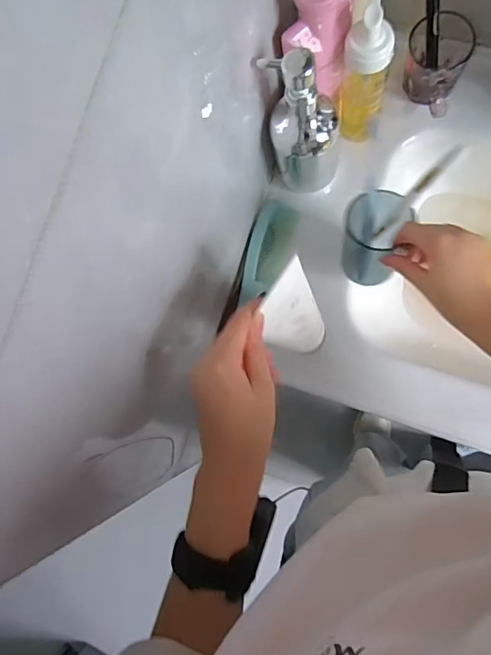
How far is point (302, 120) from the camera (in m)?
0.495
